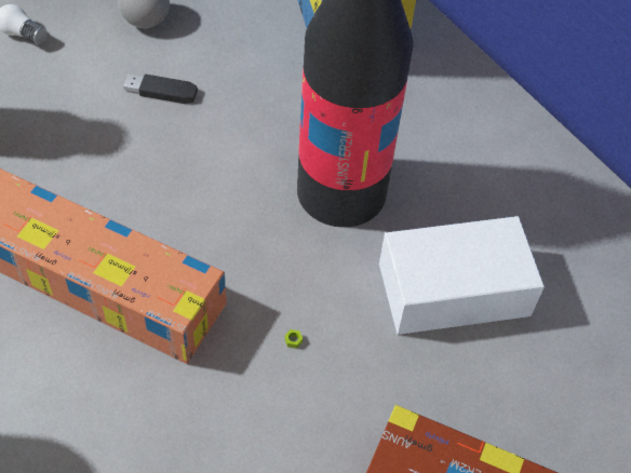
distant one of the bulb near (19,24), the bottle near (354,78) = bulb
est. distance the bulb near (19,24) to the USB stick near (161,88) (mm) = 117
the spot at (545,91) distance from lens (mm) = 1242
